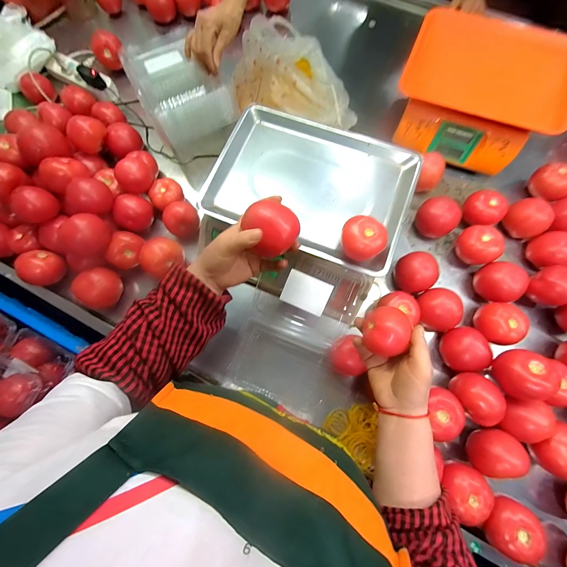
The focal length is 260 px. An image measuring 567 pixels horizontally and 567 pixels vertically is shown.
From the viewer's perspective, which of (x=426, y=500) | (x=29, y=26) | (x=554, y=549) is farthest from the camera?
(x=29, y=26)

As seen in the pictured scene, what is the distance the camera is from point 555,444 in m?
0.393

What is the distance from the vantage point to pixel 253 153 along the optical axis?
0.471 meters

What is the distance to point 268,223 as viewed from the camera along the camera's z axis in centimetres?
31.6

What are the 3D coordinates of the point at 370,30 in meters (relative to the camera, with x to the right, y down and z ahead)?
(0.227, -0.658, 0.674)

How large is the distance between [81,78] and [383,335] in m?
0.876

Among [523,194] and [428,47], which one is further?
[523,194]

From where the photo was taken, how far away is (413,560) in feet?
0.880

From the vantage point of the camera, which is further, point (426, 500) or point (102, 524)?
point (426, 500)

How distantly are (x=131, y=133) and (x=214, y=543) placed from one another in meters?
0.719

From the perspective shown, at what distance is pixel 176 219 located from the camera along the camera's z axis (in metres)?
0.499

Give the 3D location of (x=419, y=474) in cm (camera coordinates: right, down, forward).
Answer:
(15.6, 21.9, 29.7)

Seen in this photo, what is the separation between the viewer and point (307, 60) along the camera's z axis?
25.18 inches

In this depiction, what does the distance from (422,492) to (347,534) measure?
0.468ft

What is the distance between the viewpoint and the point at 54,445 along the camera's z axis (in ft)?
0.694

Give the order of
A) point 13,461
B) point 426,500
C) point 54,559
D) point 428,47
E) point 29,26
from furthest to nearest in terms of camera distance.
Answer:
point 29,26, point 428,47, point 426,500, point 13,461, point 54,559

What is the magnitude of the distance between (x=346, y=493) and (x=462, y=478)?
0.292 m

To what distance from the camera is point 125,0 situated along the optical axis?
2.265 ft

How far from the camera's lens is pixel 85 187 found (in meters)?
0.458

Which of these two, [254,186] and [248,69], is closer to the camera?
[254,186]

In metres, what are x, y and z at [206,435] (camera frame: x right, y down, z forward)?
(-0.071, 0.140, 0.238)

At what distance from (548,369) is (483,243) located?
0.219m

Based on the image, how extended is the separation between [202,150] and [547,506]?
3.011ft
